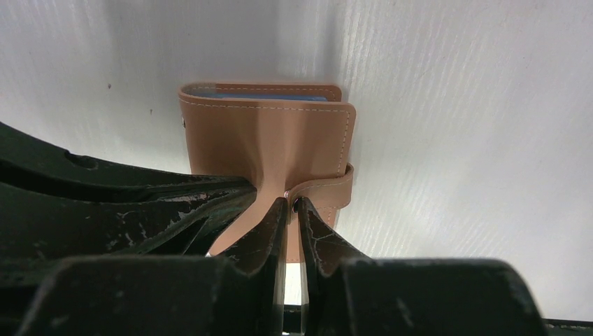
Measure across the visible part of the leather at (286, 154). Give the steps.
Physical size ≈ 7.7 cm
Opposite edges: (191, 171), (349, 144)
Apparent size = √((349 − 191)² + (171 − 144)²) = 160 px
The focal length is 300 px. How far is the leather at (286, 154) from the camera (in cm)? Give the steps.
Distance = focal length × physical size ÷ apparent size = 300 × 7.7 ÷ 160 = 14.4 cm
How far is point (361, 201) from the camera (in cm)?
18.2
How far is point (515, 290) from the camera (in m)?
0.032
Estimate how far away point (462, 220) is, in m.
0.191
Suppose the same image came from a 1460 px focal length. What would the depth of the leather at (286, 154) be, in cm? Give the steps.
Distance = focal length × physical size ÷ apparent size = 1460 × 7.7 ÷ 160 = 70.3 cm
